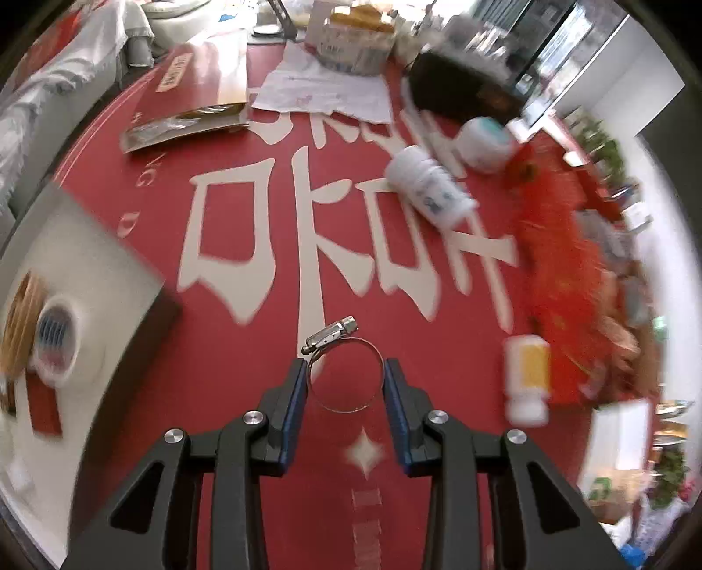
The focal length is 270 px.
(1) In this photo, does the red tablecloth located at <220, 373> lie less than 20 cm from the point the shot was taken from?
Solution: Yes
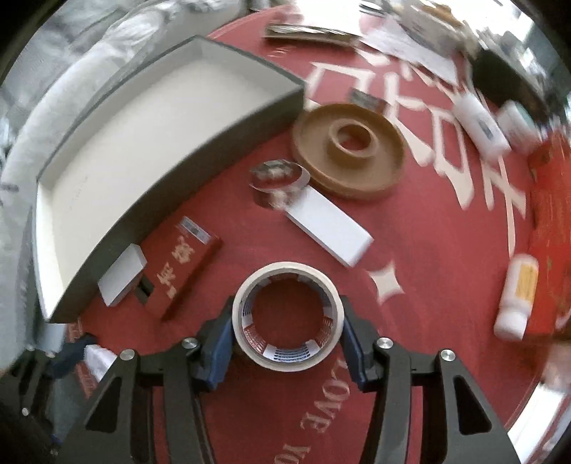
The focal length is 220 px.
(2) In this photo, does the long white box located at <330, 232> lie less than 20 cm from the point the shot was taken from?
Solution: Yes
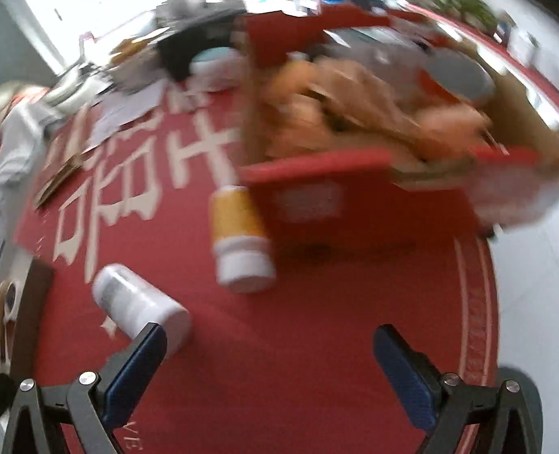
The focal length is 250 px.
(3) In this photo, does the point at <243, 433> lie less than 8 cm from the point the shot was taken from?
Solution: No
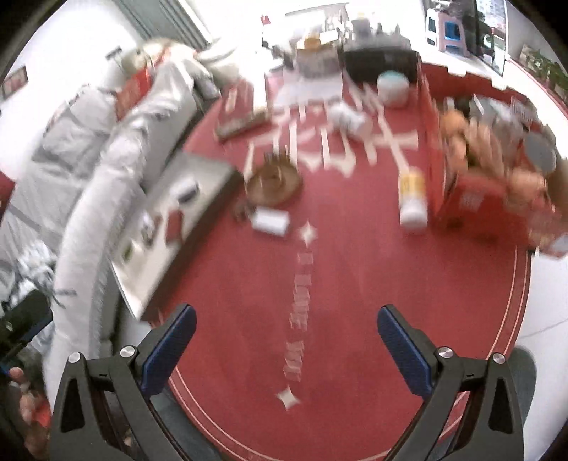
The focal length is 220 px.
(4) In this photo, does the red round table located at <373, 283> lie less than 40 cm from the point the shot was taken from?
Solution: Yes
